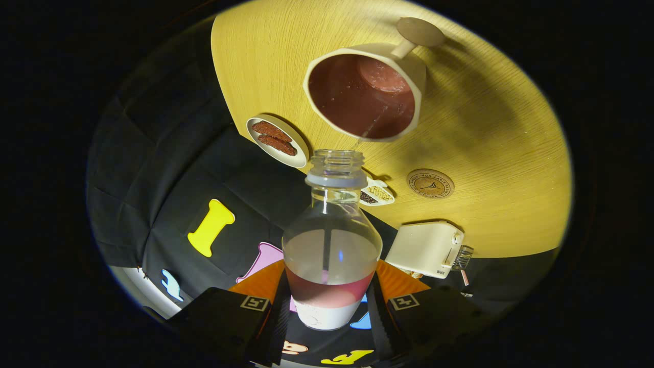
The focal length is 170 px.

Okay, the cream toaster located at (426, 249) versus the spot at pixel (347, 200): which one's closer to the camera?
the spot at pixel (347, 200)
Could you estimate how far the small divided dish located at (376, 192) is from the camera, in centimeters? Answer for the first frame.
41.7 cm
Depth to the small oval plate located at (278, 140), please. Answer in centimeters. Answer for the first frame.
41.6 cm
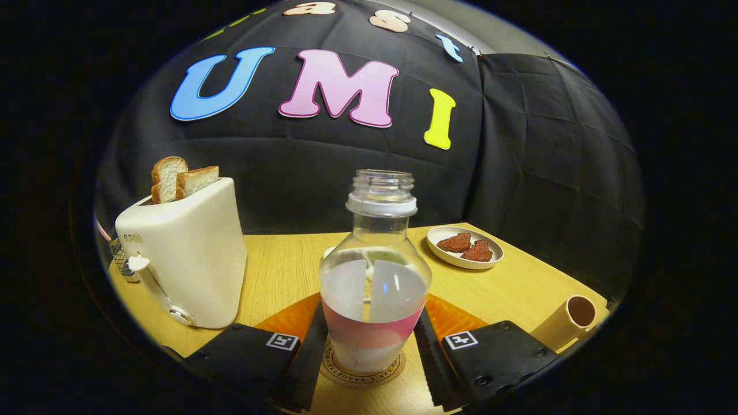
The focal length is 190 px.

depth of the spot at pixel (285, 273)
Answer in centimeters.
26.4 cm
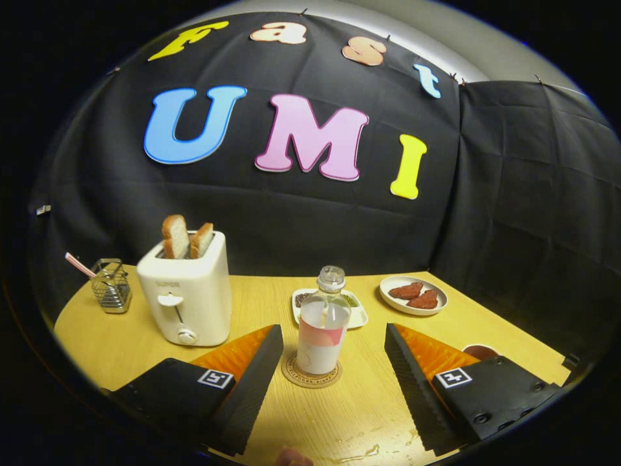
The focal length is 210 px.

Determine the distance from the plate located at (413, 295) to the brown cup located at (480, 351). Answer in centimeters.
30.7 cm
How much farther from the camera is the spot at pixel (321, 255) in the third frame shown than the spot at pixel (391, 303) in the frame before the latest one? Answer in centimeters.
64.7 cm
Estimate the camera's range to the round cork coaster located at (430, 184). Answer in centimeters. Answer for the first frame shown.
29.6 cm
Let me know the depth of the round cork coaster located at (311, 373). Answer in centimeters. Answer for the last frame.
23.5 cm
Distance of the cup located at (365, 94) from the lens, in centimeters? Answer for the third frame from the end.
15.3 cm
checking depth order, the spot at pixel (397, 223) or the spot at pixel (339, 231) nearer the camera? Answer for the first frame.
the spot at pixel (339, 231)
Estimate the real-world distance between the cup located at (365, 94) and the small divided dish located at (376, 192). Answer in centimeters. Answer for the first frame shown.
30.4 cm
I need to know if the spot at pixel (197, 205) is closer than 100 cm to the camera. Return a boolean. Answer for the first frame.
true
